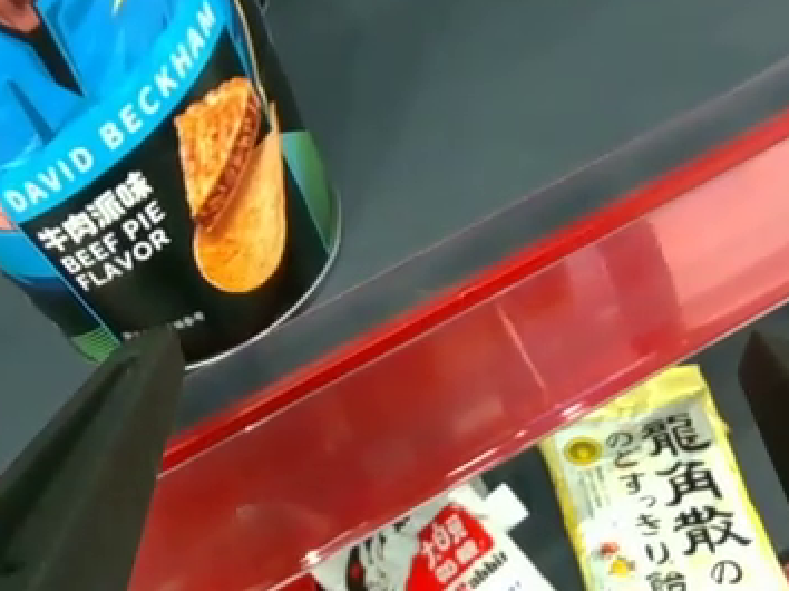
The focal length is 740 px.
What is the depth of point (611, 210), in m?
0.149
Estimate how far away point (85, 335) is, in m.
0.142
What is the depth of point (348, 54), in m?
0.201
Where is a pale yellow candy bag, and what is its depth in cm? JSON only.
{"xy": [671, 543], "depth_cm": 50.4}
